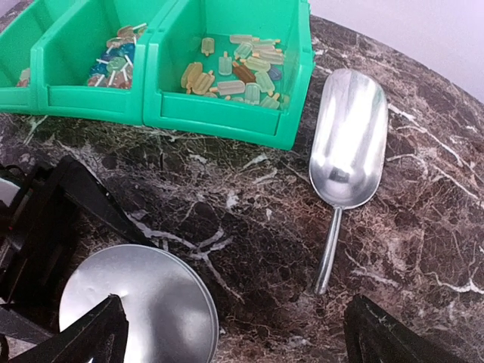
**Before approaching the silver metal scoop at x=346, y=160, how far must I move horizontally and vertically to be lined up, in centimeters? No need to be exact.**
9 right, 2 up

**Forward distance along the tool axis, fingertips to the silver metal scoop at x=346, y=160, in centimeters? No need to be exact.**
12

